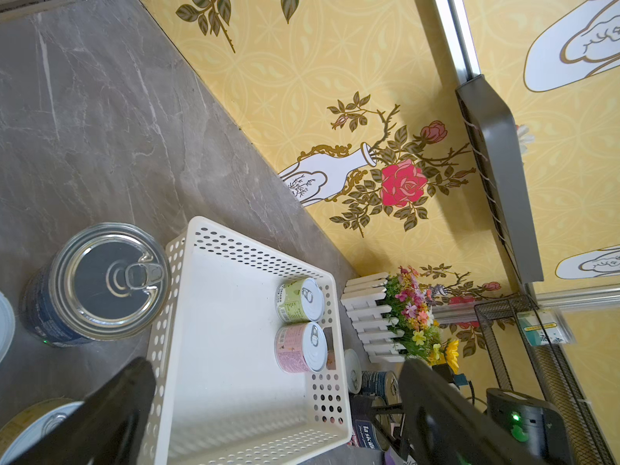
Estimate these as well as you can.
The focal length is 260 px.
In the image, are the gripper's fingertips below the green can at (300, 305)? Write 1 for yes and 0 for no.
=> 1.
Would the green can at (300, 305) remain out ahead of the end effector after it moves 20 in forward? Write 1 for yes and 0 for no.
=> 0
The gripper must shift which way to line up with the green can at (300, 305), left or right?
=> Right.
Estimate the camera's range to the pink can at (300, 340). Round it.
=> About 17 in.
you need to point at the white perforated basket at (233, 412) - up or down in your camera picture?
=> Down.
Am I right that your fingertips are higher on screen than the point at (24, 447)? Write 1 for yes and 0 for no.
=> 1.
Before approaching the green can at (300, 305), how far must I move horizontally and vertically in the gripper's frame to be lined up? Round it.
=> 2 in right; 9 in down.
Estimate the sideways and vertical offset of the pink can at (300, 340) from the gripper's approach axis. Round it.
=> 2 in right; 11 in down.
